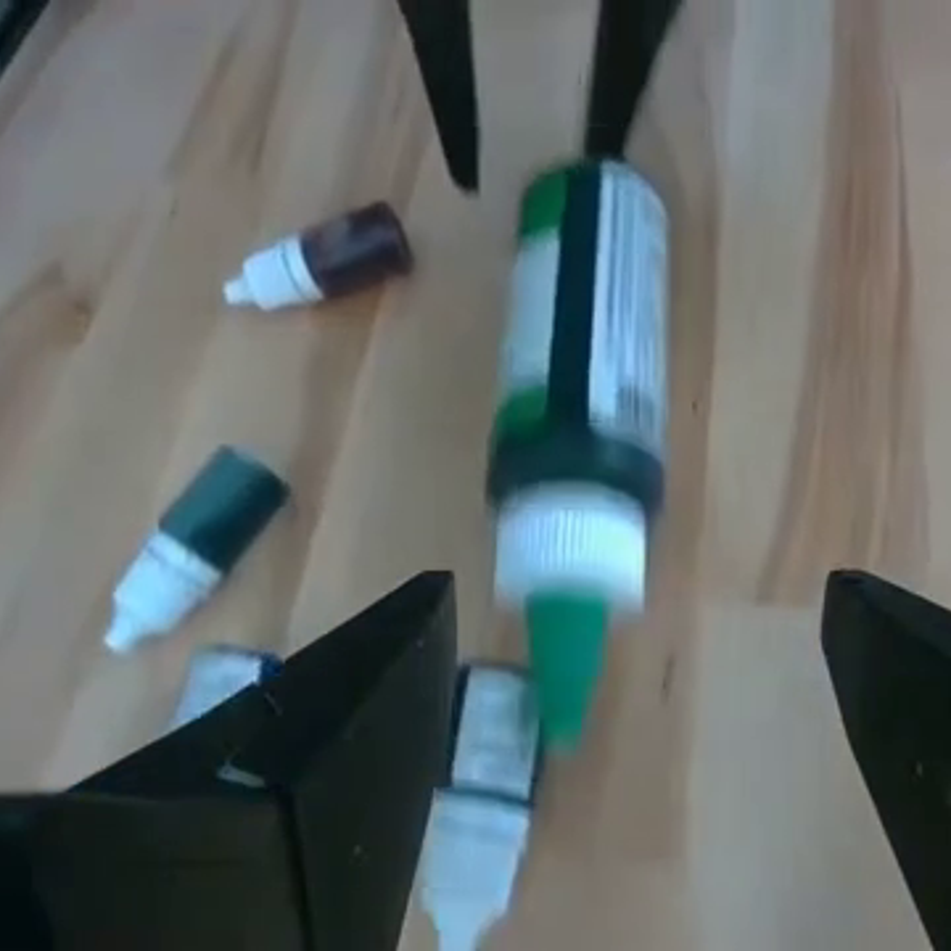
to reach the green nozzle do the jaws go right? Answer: no
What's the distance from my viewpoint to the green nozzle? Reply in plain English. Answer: Relative to the camera, the green nozzle sits at a depth of 13.9 cm.
